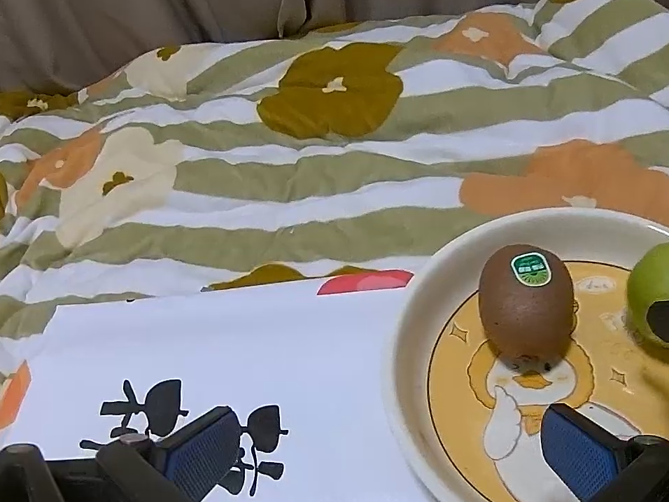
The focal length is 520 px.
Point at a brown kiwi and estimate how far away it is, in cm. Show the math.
Location: (527, 302)
Endpoints: (527, 244), (527, 372)
Apparent span = 372 − 244 = 128 px
Real span ≈ 6.4 cm
Distance from the camera = focal length × real span / apparent span = 520 × 6.4 / 128 = 26.0 cm
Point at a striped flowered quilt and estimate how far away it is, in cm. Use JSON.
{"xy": [327, 136], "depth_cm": 77.6}
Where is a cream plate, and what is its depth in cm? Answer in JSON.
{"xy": [418, 389], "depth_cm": 24.3}
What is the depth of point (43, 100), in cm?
110.9
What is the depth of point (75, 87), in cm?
119.0
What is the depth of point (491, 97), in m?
0.706
